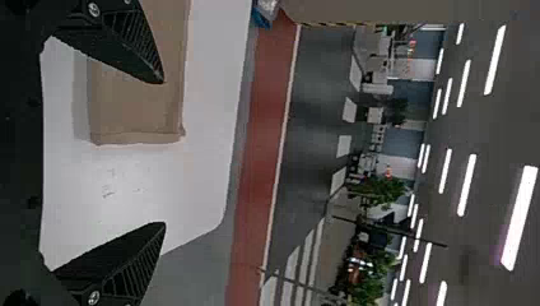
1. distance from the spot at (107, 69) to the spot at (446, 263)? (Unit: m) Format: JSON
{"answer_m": 7.276}
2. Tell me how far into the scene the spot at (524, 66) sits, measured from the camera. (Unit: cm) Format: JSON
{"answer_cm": 398.9}
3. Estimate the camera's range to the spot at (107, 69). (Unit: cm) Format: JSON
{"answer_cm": 35.0}
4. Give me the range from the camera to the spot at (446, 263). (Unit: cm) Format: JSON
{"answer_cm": 592.6}
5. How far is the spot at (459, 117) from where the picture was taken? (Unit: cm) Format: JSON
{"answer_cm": 730.4}
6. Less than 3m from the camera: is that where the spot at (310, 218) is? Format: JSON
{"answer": false}
